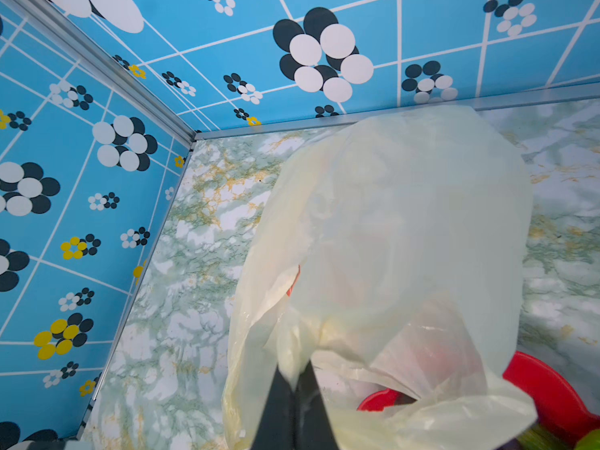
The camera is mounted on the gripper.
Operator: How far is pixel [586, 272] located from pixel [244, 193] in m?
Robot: ~0.513 m.
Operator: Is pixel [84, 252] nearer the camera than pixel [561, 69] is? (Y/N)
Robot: N.
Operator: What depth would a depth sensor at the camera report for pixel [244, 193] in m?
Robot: ~0.570 m.
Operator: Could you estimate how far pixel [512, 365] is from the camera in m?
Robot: ~0.273 m.
